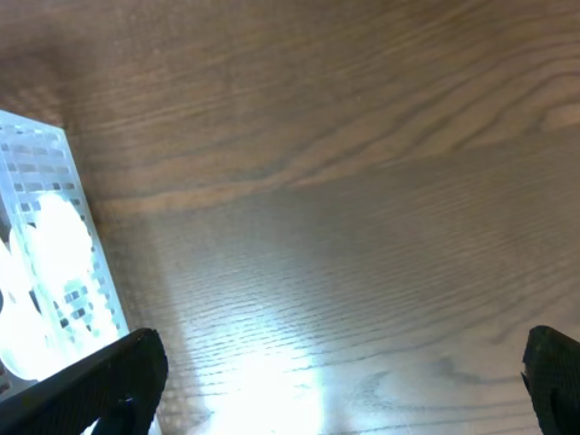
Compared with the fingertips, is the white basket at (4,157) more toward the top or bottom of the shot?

The white basket at (4,157) is nearer the top of the shot than the fingertips.

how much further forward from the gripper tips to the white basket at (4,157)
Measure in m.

Looks like 0.164 m.

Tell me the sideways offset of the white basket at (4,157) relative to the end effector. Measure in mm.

210 mm to the left, approximately.

